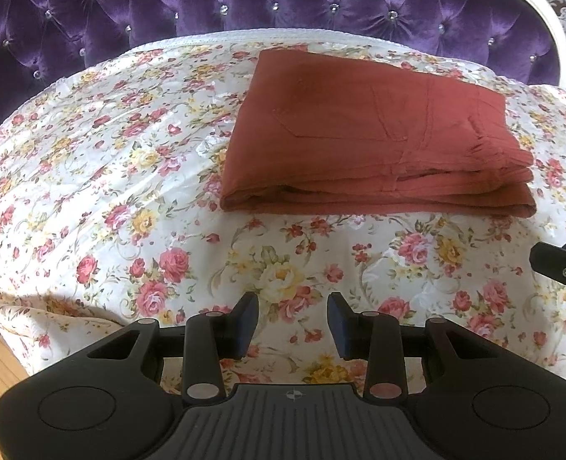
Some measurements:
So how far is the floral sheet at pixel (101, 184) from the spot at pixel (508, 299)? approx. 0.376 m
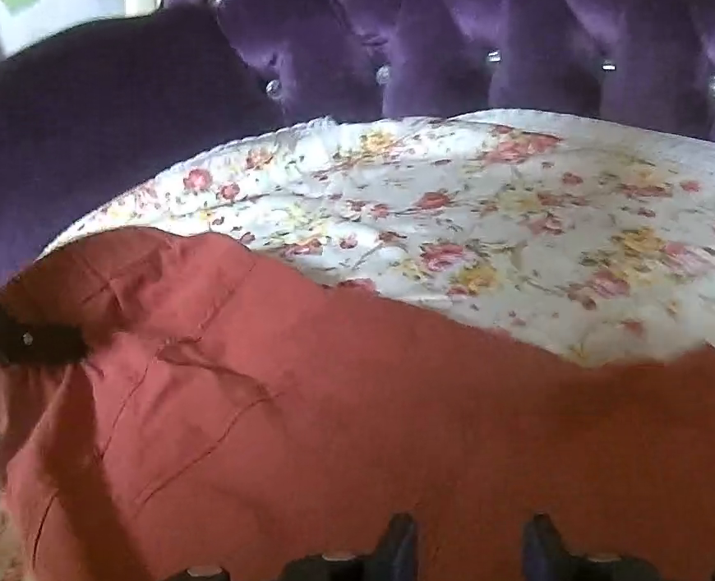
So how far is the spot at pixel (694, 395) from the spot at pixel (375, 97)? approx. 0.460 m
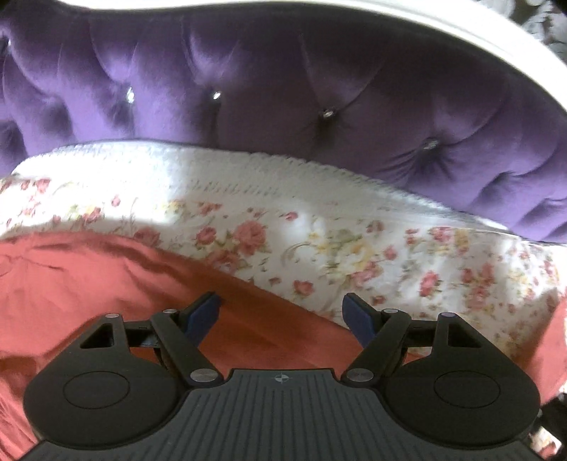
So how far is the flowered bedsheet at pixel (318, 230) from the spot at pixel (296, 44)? approx. 0.150 m
